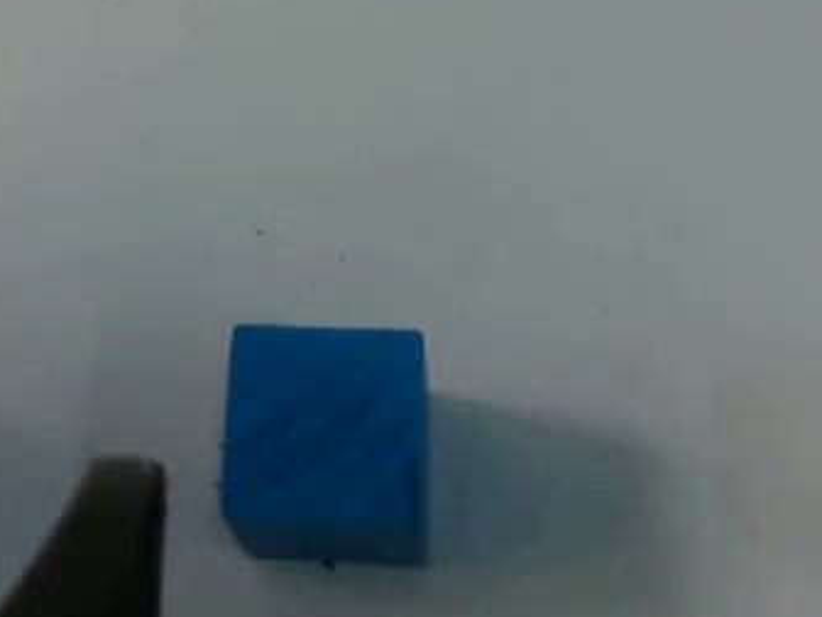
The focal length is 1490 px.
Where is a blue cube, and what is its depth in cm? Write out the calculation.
Position in the image: (329, 405)
Opposite edges: (322, 559), (330, 329)
Apparent size = √((330 − 322)² + (559 − 329)²) = 230 px
Actual size ≈ 6.1 cm
Depth = focal length × actual size ÷ apparent size = 1490 × 6.1 ÷ 230 = 39.5 cm
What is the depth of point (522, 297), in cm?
43.2
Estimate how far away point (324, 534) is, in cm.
37.2
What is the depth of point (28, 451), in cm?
43.3
